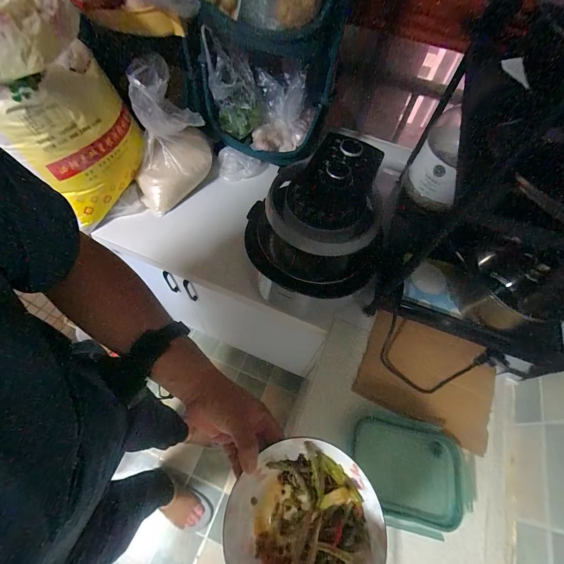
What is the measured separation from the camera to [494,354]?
2.027 ft

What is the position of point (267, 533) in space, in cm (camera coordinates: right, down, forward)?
(-1.7, 30.0, 33.9)

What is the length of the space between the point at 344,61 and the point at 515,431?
780 mm

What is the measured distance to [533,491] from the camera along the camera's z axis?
46.5cm

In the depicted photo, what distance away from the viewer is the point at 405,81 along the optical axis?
2.277 feet

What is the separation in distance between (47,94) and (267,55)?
458 mm

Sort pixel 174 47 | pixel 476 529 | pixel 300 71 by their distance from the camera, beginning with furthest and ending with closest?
pixel 174 47
pixel 300 71
pixel 476 529

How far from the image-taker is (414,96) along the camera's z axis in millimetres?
770

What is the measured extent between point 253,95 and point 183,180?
28.7 centimetres

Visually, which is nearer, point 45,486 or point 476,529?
point 45,486

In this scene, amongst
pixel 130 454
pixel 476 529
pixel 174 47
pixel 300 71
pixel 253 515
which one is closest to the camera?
pixel 253 515

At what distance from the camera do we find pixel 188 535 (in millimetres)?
1112

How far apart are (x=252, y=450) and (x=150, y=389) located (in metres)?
0.563

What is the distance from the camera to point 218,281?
694 millimetres

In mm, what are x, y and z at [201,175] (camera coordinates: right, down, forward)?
(-226, -299, 802)

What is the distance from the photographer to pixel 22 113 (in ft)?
1.752

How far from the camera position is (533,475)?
18.83 inches

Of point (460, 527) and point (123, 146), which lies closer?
point (460, 527)

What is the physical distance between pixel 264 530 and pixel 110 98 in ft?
2.929

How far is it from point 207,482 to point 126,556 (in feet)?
1.201

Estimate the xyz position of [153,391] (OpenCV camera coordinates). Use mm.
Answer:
(-359, 305, 794)

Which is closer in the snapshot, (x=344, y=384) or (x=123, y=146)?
(x=344, y=384)

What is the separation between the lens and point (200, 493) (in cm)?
112.0
